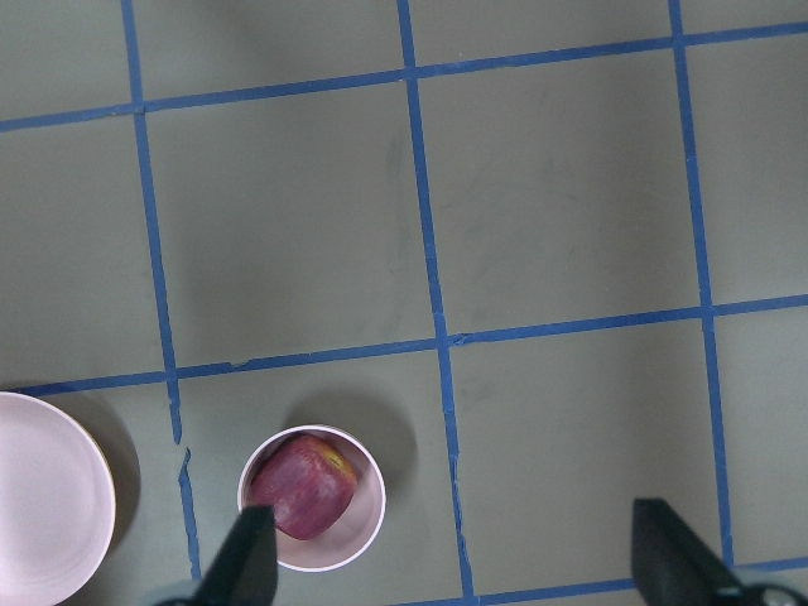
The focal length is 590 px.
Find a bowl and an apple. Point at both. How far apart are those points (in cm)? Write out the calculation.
Bowl: pixel (326, 552), depth ≈ 50.2 cm
Apple: pixel (307, 480), depth ≈ 47.8 cm
Offset across the image ≈ 7.0 cm
Depth offset = 50.2 − 47.8 = 2.4 cm
Straight-line distance = √(offset across the image² + depth offset²) = √(7.0² + 2.4²) = 7.4 cm
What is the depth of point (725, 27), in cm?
50.7
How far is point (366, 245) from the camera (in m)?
0.519
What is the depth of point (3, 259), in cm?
52.2
